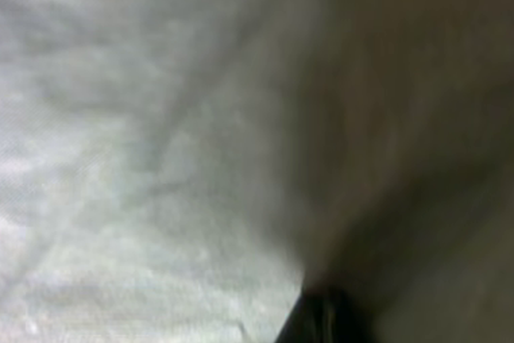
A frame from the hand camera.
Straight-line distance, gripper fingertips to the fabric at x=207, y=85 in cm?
About 5.6 cm.
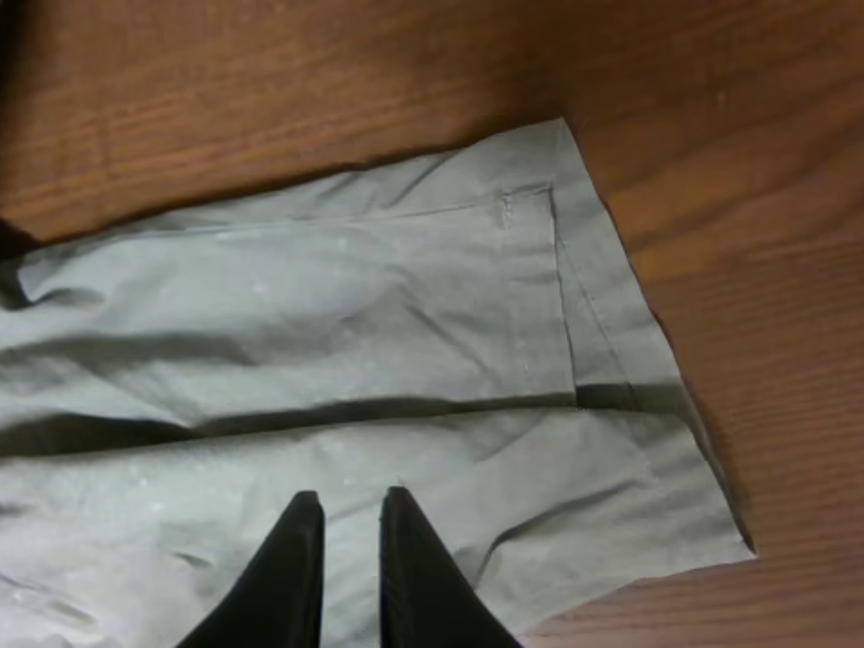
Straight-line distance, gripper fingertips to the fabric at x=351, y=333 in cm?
About 15.1 cm.
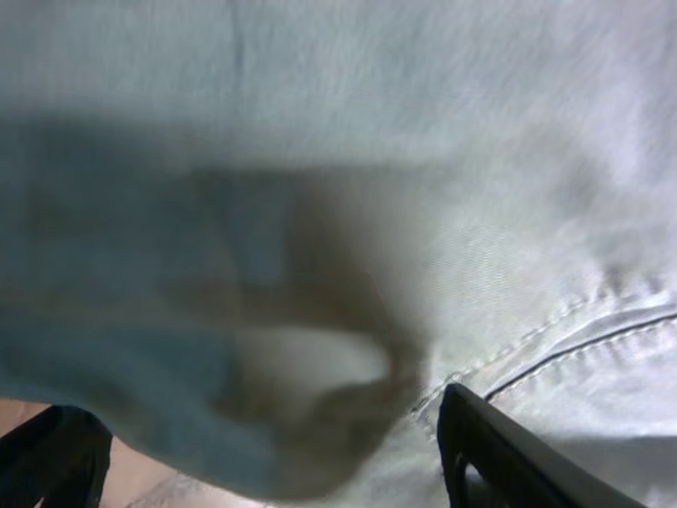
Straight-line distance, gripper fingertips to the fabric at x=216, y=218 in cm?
About 4.5 cm.
